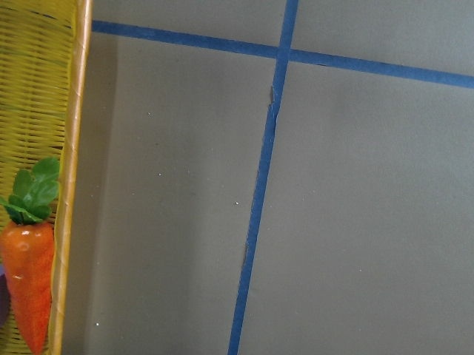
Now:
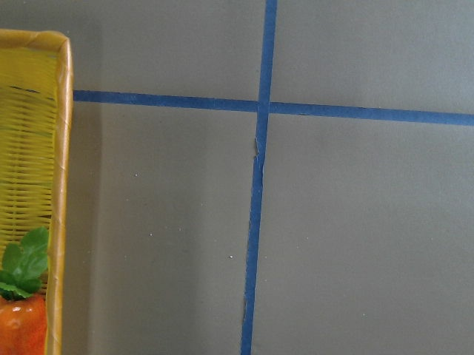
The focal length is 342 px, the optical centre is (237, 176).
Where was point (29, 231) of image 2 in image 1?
[41, 159]
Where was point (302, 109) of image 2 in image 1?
[323, 59]
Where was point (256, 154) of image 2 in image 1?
[271, 102]
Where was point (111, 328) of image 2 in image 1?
[115, 261]
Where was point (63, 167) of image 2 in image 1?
[78, 94]
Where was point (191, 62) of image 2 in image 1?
[213, 0]
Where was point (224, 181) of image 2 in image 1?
[237, 127]
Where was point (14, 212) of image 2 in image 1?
[26, 140]
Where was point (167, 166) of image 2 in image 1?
[180, 106]
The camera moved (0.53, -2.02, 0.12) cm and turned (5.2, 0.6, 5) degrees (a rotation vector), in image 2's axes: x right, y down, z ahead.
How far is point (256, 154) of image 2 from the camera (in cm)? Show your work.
Match in image 1: (271, 102)
Lens distortion: small
Without the rotation = (271, 102) rotated by (-5.2, -0.6, -5) degrees = (262, 132)
Shift in y = 132 - 154 = -22 px
Pixels from centre = 132 - 176 = -44 px
Depth = (focal length * move down - pixels from centre * move ahead) / shift = (342 * (-2.02) - (-44) * 0.12) / (-22) = (-690.84 - (-5.28)) / (-22) = -685.56 / (-22) = 31.2 cm
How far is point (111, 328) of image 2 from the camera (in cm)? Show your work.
Match in image 1: (115, 261)
Lens distortion: small
Without the rotation = (115, 261) rotated by (-5.2, -0.6, -5) degrees = (117, 306)
Shift in y = 306 - 328 = -22 px
Pixels from centre = 306 - 176 = 130 px
Depth = (focal length * move down - pixels from centre * move ahead) / shift = (342 * (-2.02) - 130 * 0.12) / (-22) = (-690.84 - 15.6) / (-22) = -706.44 / (-22) = 32.1 cm
